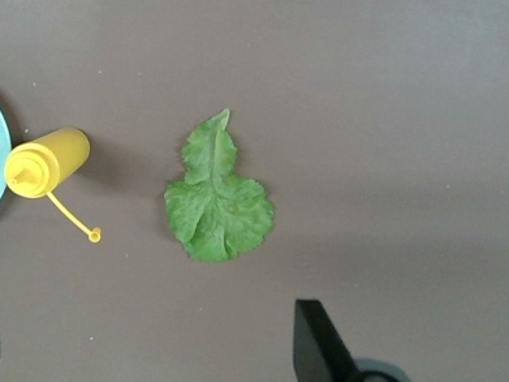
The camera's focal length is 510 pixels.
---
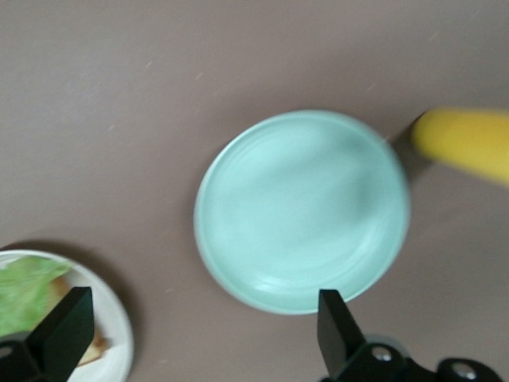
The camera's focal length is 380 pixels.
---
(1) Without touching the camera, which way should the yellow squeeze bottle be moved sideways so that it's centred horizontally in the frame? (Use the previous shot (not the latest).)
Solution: right
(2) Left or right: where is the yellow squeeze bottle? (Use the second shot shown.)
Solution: right
